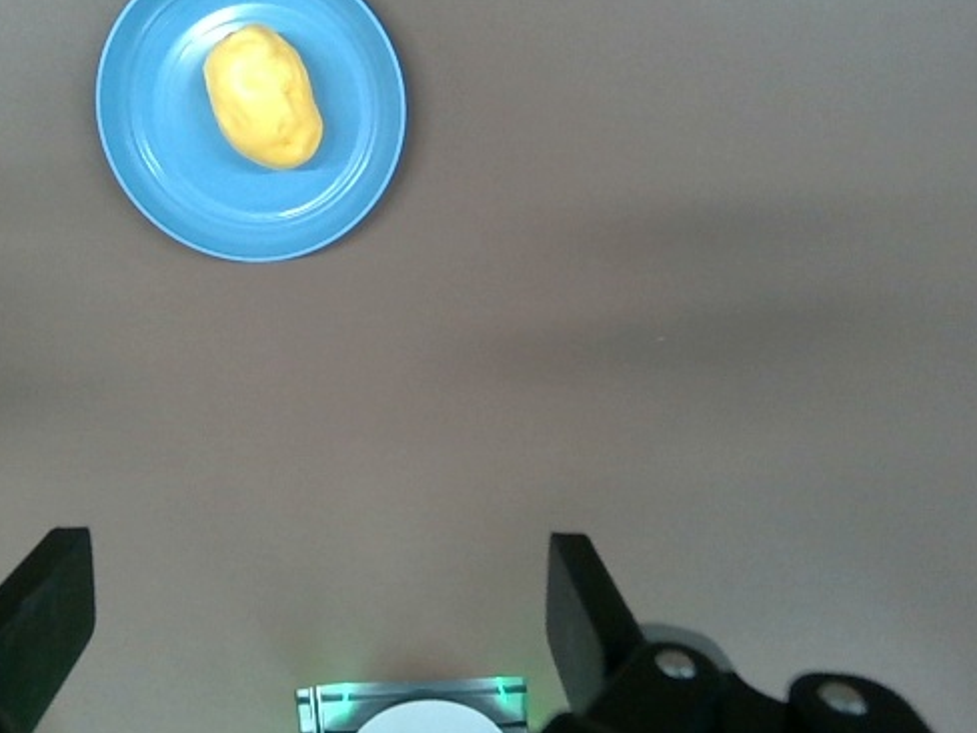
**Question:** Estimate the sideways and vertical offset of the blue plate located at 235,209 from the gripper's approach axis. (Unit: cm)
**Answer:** Left 8.4 centimeters; up 5.7 centimeters.

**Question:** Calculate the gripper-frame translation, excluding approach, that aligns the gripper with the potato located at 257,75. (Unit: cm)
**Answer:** Left 5.9 centimeters; up 13.9 centimeters.

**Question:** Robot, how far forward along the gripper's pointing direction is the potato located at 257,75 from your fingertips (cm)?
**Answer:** 31.6 centimeters.

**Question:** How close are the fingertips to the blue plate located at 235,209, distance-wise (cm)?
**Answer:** 38.8 centimeters.

